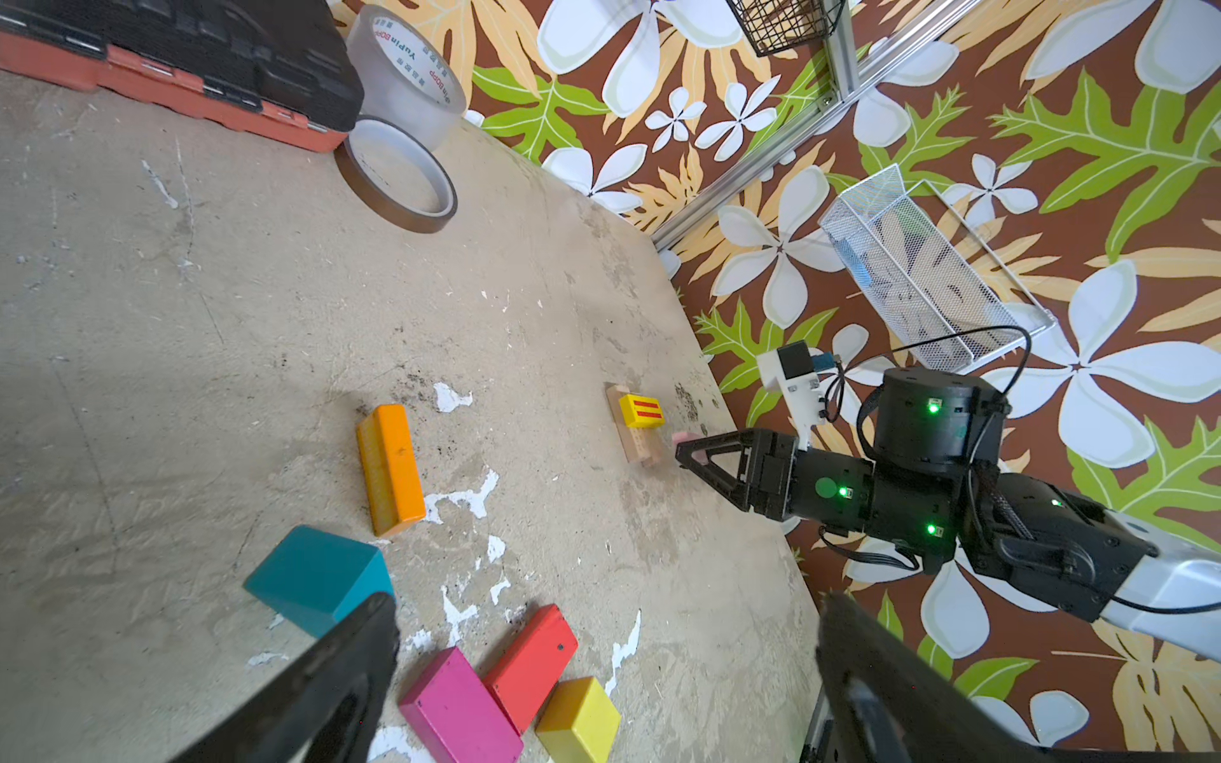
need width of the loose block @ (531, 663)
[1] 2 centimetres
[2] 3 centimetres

2

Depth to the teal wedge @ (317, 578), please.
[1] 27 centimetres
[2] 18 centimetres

2

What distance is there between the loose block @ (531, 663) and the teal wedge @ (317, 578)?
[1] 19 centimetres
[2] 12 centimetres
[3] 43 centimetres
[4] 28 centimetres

2

